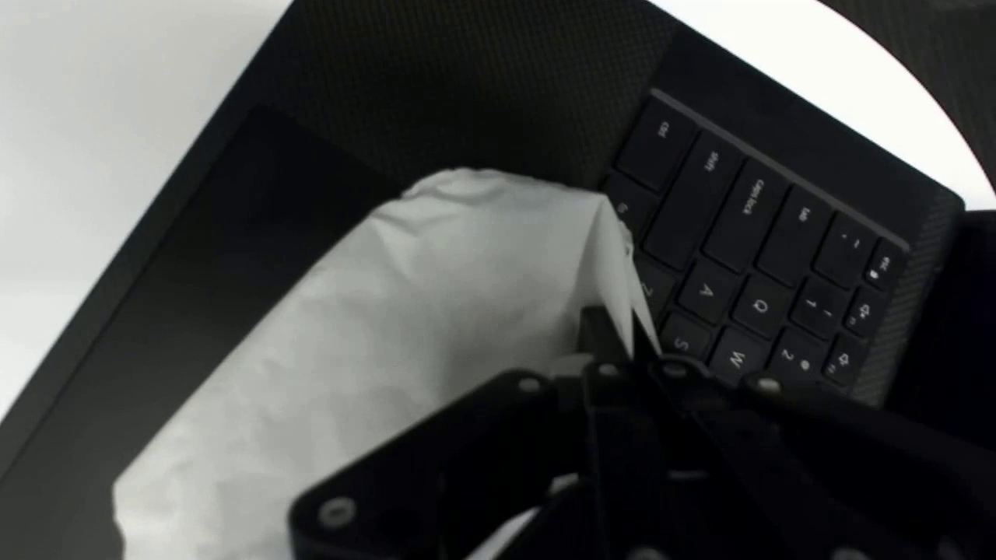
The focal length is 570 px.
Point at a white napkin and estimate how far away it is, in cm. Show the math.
Pixel: (390, 310)
Edges: (113, 508), (619, 219)
Size in pixels = √((619 - 113)² + (508 - 219)²) = 583 px
Physical size ≈ 15.6 cm
Depth = focal length · physical size / size in pixels = 570 · 15.6 / 583 = 15.3 cm
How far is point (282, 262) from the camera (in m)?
0.164
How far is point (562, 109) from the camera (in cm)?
18.1
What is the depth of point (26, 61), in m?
0.161
